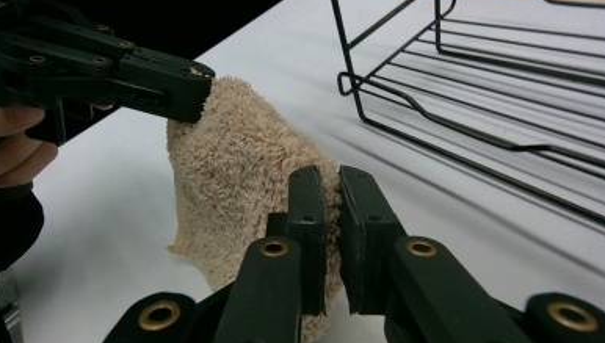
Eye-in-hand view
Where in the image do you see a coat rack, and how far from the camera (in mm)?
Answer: The camera can't see the coat rack from here.
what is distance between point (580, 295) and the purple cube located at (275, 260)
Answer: I can't tell, because I don't see any purple cube.
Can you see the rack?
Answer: yep
